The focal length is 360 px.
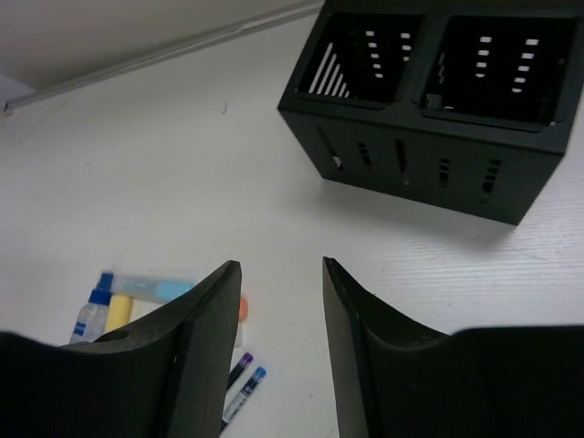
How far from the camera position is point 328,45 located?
11.44 inches

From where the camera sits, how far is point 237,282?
13.5cm

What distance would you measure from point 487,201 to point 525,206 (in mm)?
26

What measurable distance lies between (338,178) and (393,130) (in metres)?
0.133

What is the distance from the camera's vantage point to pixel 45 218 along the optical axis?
530 mm

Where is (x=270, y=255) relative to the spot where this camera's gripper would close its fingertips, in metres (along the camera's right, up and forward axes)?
(-0.019, -0.016, 0.231)

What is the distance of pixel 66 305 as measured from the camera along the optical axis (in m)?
0.458

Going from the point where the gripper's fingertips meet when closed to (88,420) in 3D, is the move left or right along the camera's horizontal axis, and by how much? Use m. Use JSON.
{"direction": "left", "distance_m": 0.021}

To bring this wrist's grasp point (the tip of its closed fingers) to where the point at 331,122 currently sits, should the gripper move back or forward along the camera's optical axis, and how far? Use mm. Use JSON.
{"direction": "forward", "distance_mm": 111}

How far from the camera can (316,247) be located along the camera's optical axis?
14.35 inches

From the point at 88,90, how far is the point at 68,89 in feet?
0.172

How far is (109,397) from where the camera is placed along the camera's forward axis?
50mm

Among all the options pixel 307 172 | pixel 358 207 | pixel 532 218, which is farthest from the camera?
pixel 307 172

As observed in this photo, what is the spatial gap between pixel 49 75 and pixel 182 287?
575mm

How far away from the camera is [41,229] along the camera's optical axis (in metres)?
0.525

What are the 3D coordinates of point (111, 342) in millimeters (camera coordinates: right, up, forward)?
(-34, -23, 67)

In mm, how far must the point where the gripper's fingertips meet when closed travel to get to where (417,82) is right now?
167

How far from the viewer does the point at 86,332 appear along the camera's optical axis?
0.398 m

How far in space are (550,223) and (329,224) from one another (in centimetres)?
19.1

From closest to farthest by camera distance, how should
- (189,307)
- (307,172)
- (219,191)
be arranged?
(189,307) < (307,172) < (219,191)

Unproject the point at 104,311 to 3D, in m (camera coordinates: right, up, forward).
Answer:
(-0.221, -0.105, 0.417)

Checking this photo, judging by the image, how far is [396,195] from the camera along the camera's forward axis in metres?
0.350

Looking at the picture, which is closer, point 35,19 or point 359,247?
point 359,247

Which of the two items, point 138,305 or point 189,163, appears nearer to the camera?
point 138,305

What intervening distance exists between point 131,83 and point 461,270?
0.541m

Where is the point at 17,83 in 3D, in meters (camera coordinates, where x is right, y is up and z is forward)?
(-0.551, 0.276, 0.711)

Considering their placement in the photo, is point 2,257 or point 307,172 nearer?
point 307,172
